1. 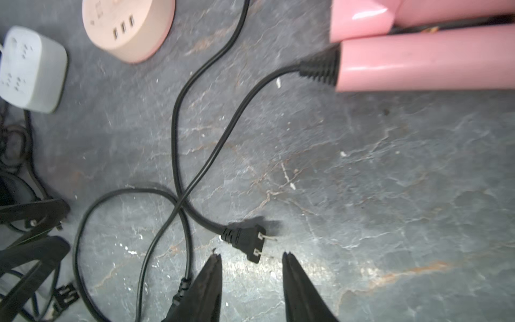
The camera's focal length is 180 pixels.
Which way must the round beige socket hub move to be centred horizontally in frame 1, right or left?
right

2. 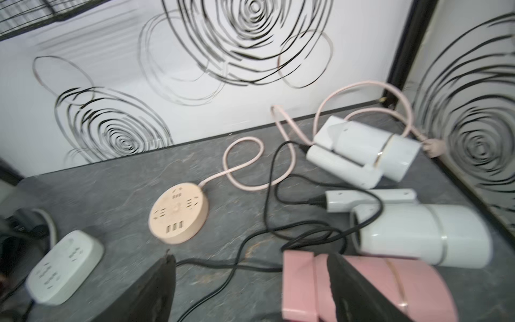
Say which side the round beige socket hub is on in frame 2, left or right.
left

